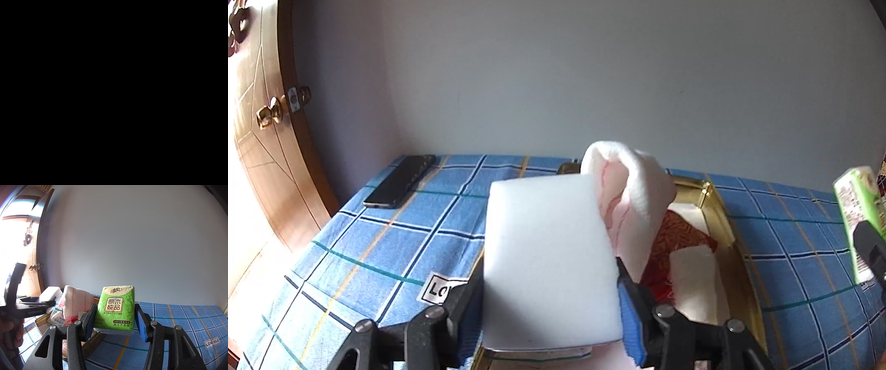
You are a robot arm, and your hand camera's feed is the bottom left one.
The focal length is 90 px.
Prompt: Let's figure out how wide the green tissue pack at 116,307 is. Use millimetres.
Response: 45 mm

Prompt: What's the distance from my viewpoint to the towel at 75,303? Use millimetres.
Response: 229 mm

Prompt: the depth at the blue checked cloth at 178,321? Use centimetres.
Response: 23.6 cm

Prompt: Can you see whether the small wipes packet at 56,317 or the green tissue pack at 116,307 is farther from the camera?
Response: the small wipes packet

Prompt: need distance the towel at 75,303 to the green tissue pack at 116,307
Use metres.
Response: 0.172 m

